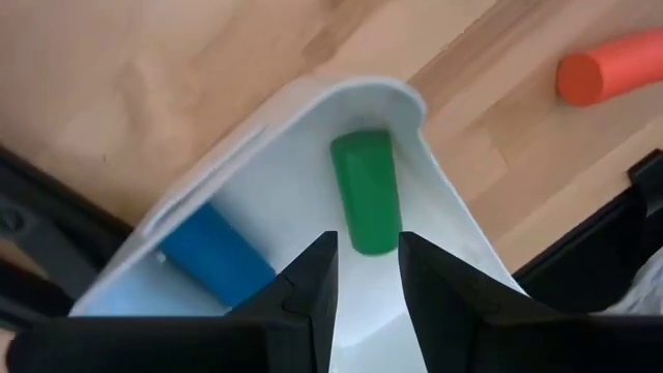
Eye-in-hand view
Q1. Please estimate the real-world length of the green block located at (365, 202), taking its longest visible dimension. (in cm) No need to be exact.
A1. 7 cm

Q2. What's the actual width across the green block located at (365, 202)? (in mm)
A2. 28 mm

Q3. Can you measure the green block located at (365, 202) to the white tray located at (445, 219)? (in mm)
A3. 80 mm

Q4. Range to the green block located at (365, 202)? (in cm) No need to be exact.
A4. 17 cm

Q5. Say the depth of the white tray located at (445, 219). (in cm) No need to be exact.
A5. 22 cm

